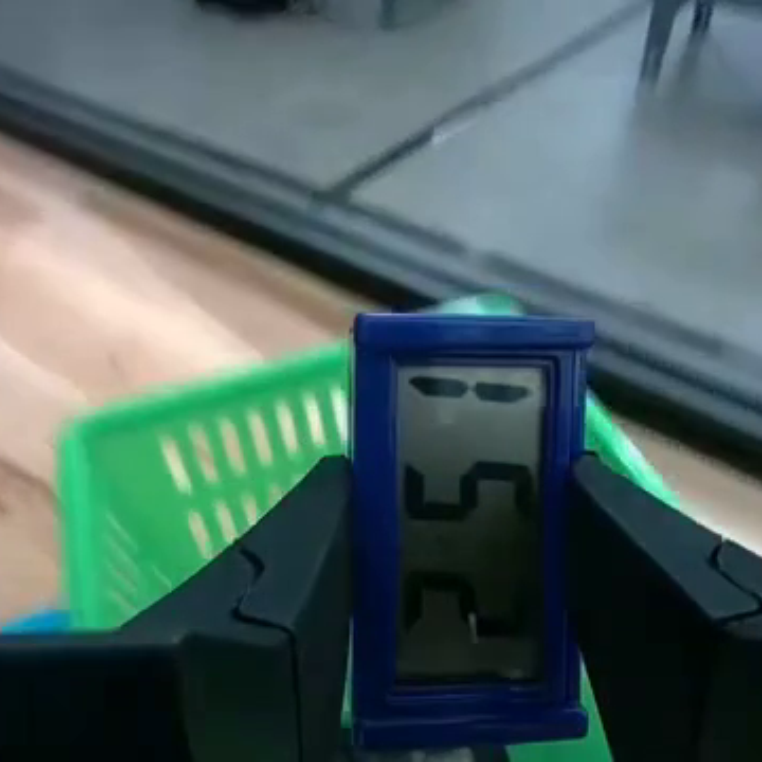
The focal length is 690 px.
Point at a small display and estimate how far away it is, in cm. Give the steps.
Pixel: (473, 409)
Opposite edges: (470, 367), (470, 682)
Apparent size = 682 - 367 = 315 px
True size ≈ 4.6 cm
Depth = focal length · true size / apparent size = 690 · 4.6 / 315 = 10.1 cm
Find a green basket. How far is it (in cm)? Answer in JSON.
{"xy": [185, 458], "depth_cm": 16.4}
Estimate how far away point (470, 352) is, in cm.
9.9
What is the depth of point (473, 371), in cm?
10.0
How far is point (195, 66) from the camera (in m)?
2.63
